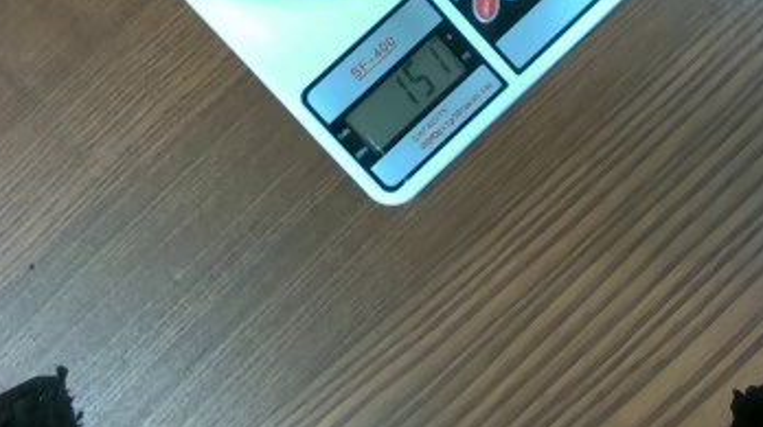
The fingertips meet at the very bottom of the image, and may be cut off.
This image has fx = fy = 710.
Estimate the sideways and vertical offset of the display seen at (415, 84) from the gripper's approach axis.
left 0.1 inches and down 1.0 inches

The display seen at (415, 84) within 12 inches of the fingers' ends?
yep

